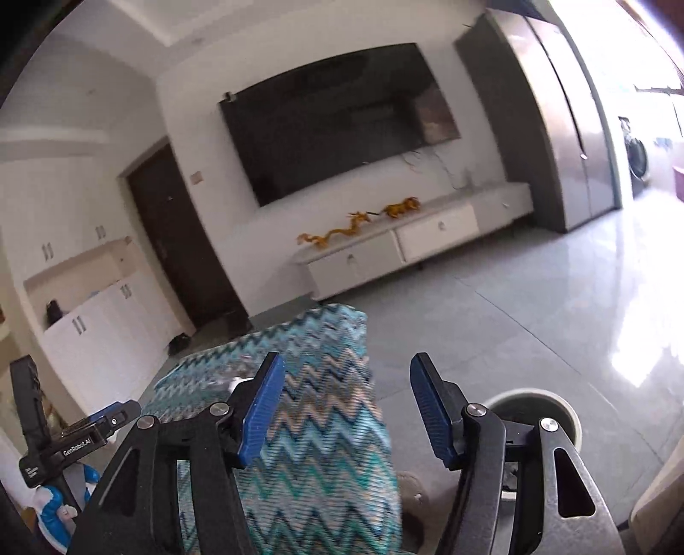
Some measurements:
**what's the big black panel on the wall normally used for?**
watching shows and videos

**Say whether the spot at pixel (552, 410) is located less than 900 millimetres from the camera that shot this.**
Yep.

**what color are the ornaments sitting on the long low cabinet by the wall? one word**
Gold

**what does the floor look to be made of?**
It looks like glossy grey tile.

